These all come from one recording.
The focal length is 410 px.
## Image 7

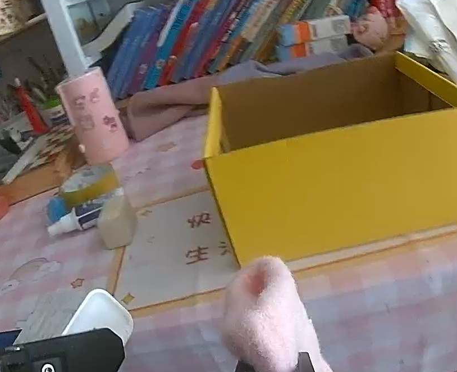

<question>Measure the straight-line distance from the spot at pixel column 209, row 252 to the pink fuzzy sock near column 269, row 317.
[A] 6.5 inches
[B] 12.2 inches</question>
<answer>[B] 12.2 inches</answer>
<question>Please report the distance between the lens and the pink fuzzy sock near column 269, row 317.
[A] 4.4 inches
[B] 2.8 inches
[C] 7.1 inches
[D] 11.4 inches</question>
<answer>[A] 4.4 inches</answer>
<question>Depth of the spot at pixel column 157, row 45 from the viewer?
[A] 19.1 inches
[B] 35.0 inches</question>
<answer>[B] 35.0 inches</answer>
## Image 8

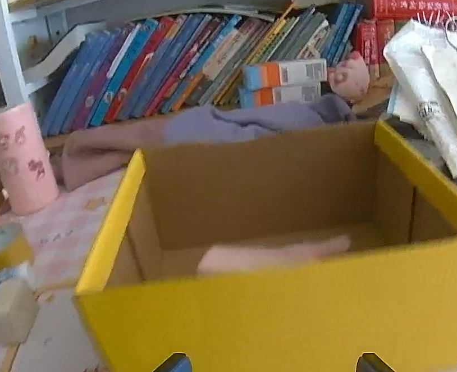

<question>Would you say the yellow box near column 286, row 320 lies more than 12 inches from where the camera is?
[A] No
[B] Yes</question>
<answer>[A] No</answer>
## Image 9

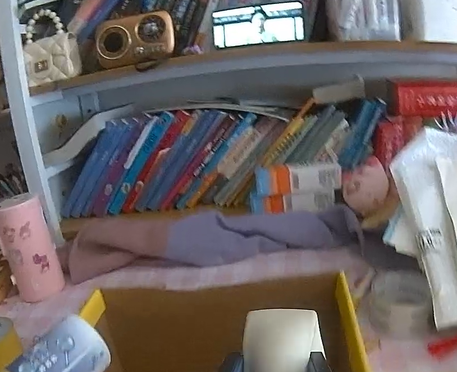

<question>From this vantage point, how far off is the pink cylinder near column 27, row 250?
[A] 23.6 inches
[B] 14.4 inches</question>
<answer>[A] 23.6 inches</answer>
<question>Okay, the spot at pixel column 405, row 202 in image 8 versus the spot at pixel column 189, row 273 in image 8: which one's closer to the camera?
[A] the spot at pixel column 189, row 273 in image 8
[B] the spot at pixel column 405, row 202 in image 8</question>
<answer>[B] the spot at pixel column 405, row 202 in image 8</answer>
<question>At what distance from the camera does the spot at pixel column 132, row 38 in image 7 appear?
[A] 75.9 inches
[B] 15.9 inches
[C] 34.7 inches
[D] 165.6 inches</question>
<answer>[C] 34.7 inches</answer>
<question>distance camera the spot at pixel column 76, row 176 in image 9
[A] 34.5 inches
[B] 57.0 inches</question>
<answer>[A] 34.5 inches</answer>
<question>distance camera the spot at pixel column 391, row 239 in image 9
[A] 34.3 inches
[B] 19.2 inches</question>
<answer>[B] 19.2 inches</answer>
